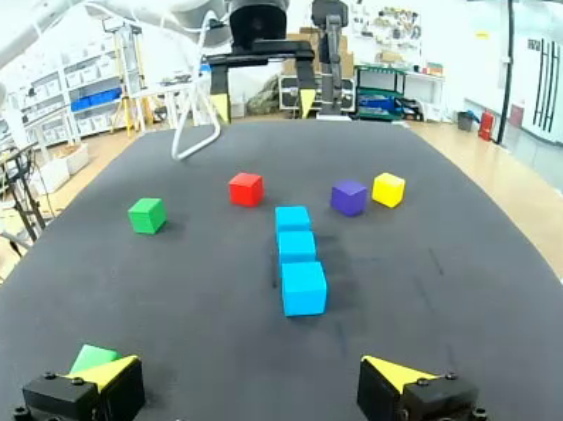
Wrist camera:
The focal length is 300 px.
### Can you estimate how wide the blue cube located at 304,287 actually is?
~32 millimeters

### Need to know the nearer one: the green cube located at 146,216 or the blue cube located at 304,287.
The blue cube

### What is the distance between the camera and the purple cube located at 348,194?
~318 millimeters

